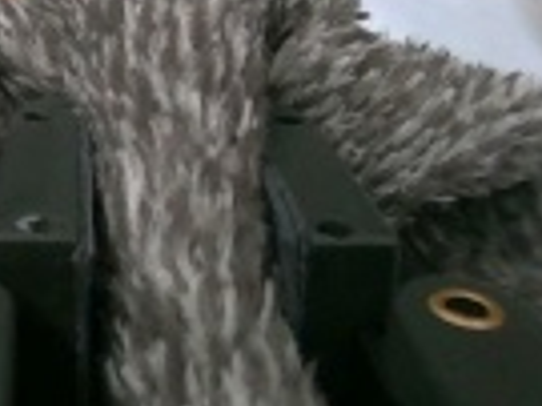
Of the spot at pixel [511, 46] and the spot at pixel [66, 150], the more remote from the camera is the spot at pixel [511, 46].
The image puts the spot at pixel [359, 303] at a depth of 8 cm.
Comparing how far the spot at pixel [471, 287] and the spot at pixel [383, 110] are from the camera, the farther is the spot at pixel [383, 110].
